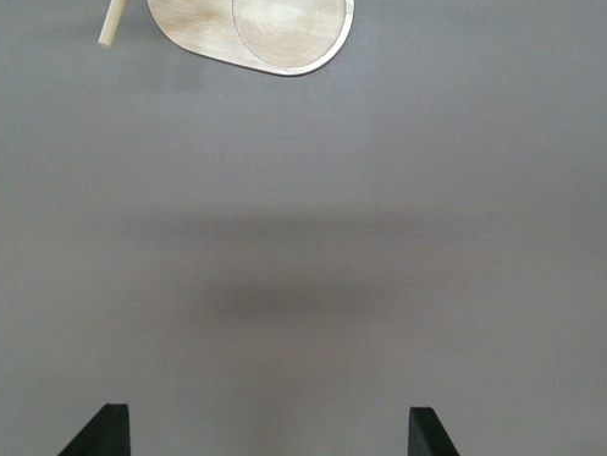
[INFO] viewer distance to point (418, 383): 613 millimetres
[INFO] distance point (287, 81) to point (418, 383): 410 millimetres
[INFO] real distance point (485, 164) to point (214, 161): 311 millimetres
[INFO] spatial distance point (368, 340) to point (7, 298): 454 millimetres
